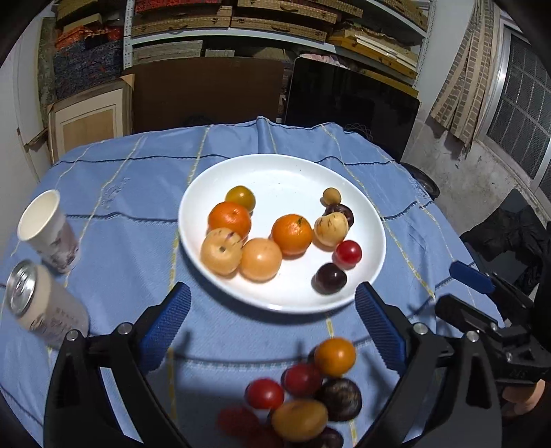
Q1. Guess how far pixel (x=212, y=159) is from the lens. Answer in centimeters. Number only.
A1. 36.1

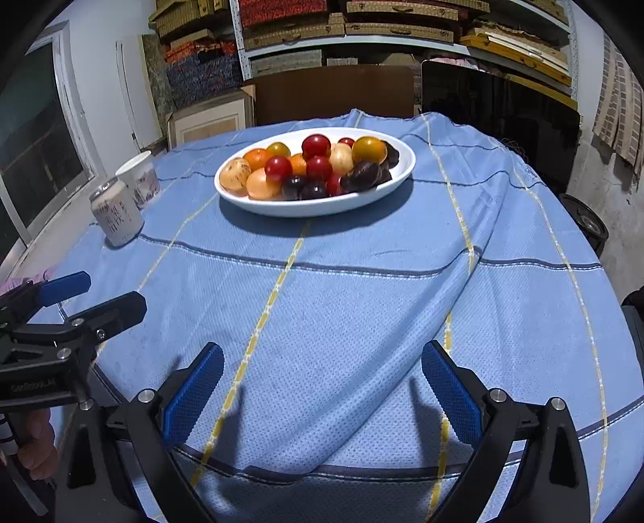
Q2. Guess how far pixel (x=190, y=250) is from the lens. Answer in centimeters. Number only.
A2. 23.7

